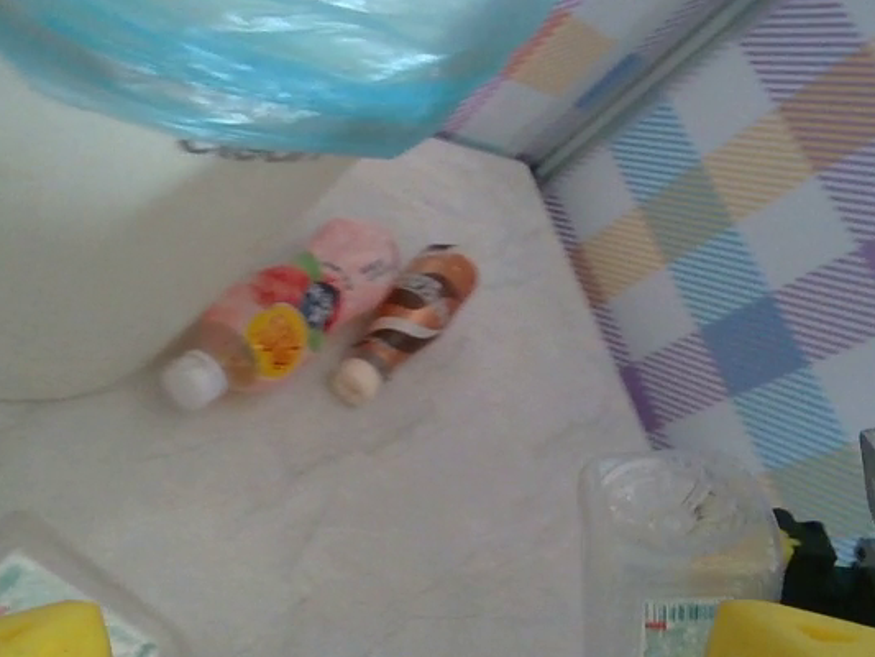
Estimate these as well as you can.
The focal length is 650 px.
Operator: Which is the far one, the brown bottle @ [439, 281] or the pink bottle @ [265, 327]?
Robot: The brown bottle, I'd say.
Operator: narrower than 2.9 inches, the brown bottle @ [439, 281]? (Y/N)
Robot: Y
